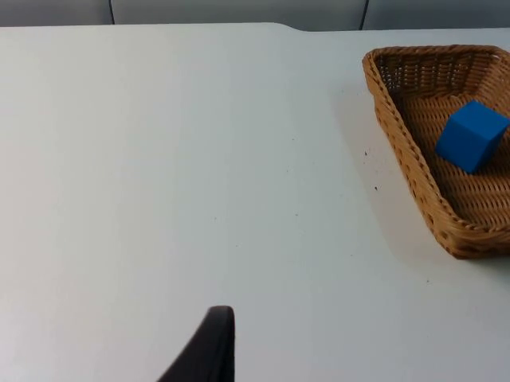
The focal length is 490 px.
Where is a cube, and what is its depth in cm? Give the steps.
Position in the image: (472, 135)
Opposite edges: (454, 164), (487, 107)
Size in pixels = √((487 − 454)² + (164 − 107)²) = 66 px
Physical size ≈ 6.9 cm
Distance from the camera = focal length × physical size ÷ size in pixels = 490 × 6.9 ÷ 66 = 51.2 cm
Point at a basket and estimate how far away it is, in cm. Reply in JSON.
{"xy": [402, 139], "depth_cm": 50.0}
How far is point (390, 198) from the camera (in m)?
0.53
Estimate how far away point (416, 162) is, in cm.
47.6
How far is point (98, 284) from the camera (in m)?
0.44
